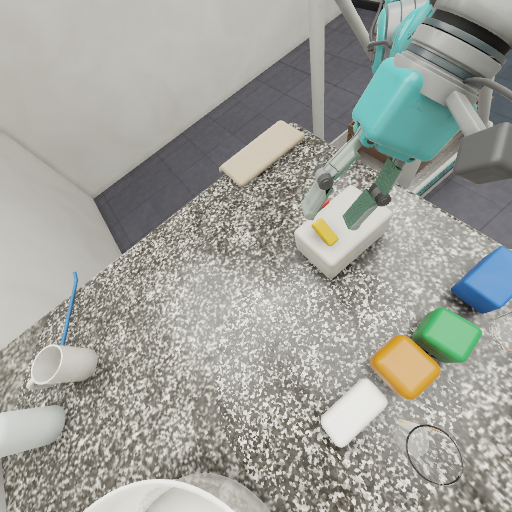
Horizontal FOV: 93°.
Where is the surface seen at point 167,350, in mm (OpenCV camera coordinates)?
(-180, 192, 493)

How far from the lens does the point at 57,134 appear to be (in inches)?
68.50

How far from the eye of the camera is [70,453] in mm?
455

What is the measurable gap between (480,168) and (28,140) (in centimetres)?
240.0

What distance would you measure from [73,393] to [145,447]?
0.205 metres

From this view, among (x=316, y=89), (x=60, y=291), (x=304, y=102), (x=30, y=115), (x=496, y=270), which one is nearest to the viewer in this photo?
(x=496, y=270)

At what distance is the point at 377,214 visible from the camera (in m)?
0.424

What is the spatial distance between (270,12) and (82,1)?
1.425 metres

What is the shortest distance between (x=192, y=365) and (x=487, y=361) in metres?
0.484

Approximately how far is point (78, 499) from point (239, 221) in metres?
0.594

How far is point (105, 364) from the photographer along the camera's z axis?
1.684 ft

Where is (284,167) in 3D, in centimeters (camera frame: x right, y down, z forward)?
(7.3, -22.6, 61.8)

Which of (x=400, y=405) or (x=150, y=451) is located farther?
(x=150, y=451)

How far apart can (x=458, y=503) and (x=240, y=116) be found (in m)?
2.454

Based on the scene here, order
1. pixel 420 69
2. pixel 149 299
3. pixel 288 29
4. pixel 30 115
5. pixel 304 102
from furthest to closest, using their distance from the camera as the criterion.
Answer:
1. pixel 288 29
2. pixel 304 102
3. pixel 30 115
4. pixel 149 299
5. pixel 420 69

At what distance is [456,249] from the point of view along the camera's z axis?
0.439 meters

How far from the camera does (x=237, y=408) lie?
419 mm

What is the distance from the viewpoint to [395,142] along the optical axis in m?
0.197

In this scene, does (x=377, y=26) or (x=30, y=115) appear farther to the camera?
(x=30, y=115)

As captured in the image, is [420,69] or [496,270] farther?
[496,270]

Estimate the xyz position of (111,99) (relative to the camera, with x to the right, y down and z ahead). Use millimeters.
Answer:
(-1069, -1157, 1794)

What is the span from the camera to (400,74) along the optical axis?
17.2cm

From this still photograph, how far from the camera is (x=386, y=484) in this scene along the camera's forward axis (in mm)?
336
